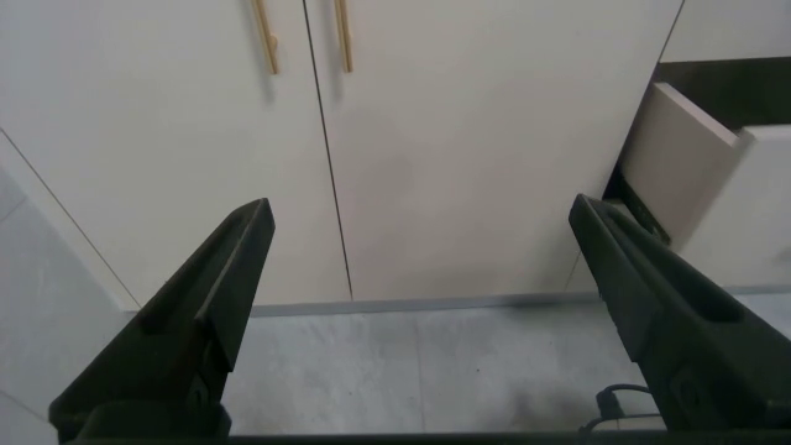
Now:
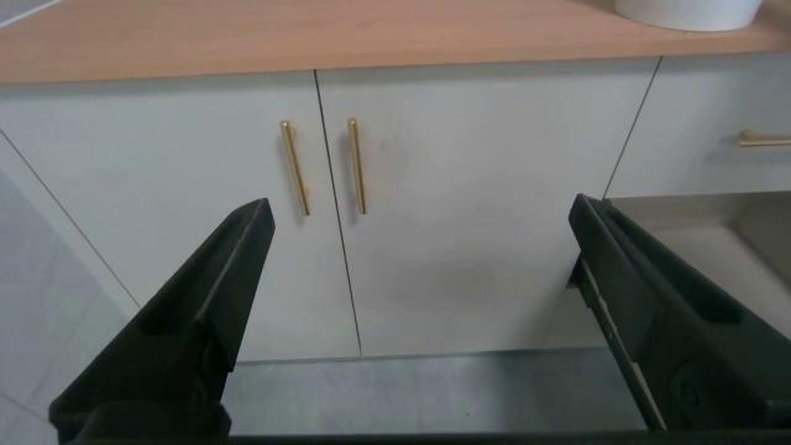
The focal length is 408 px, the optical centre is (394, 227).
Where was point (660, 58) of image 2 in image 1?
out of view
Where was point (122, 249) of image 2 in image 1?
[43, 133]
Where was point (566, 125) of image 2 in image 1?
out of view
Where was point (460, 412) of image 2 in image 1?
[469, 368]
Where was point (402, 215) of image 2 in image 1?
[398, 87]
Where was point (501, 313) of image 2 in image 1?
[517, 242]
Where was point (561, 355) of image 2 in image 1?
[584, 306]
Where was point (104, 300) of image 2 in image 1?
[29, 212]
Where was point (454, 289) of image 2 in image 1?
[462, 206]
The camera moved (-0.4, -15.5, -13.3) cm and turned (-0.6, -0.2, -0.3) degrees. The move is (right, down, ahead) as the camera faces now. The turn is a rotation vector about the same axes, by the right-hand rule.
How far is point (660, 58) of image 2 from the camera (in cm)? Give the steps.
Match in image 1: out of view, so can't triangulate
Depth ≈ 46.9 cm
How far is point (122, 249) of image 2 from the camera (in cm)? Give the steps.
Match in image 1: (43, 133)
Lens distortion: small
With the camera's turn undone = (43, 133) rotated by (0.6, 0.2, 0.3) degrees = (45, 127)
Disparity in y = 127 - 249 = -122 px
Pixels from centre = 127 - 227 = -100 px
Depth = (focal length · move down - pixels from centre · move ahead) / disparity = (408 · (-15.5) - (-100) · (-13.3)) / (-122) = (-6324 - 1330) / (-122) = -7654 / (-122) = 62.7 cm
